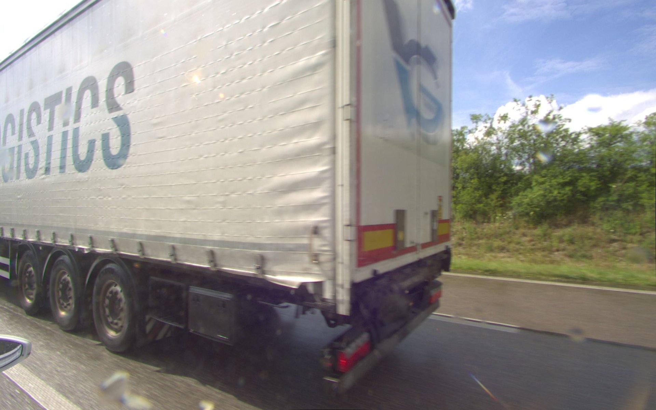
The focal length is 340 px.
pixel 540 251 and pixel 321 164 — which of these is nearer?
pixel 321 164

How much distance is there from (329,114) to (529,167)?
16.3 m

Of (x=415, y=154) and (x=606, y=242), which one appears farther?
(x=606, y=242)

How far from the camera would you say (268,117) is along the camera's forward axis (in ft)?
7.62

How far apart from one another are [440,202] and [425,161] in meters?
0.55

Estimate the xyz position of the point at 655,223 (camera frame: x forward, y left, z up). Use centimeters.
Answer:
(1181, -1151, -43)

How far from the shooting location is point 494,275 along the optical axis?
810cm

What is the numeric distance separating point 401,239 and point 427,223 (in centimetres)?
51

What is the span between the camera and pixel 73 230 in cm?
412

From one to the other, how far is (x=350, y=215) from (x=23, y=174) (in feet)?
18.3

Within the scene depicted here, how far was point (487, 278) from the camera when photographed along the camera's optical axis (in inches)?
305

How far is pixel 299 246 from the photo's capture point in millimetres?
2177

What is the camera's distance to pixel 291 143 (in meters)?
2.24

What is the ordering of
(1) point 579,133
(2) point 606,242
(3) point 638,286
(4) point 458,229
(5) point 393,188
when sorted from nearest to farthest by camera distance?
(5) point 393,188
(4) point 458,229
(3) point 638,286
(2) point 606,242
(1) point 579,133

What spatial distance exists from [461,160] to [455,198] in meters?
0.52

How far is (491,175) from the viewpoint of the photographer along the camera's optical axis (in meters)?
16.5

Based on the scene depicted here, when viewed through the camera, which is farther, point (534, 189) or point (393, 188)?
point (534, 189)

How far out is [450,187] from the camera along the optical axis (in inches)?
127

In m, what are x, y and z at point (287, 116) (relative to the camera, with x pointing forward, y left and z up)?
(2.25, 0.28, 0.61)

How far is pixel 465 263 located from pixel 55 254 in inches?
208

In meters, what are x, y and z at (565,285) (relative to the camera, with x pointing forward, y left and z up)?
(6.97, -4.93, -1.49)

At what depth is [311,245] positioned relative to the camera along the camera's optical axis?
211 centimetres

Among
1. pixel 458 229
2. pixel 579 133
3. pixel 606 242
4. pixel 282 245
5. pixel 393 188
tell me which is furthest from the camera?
pixel 579 133
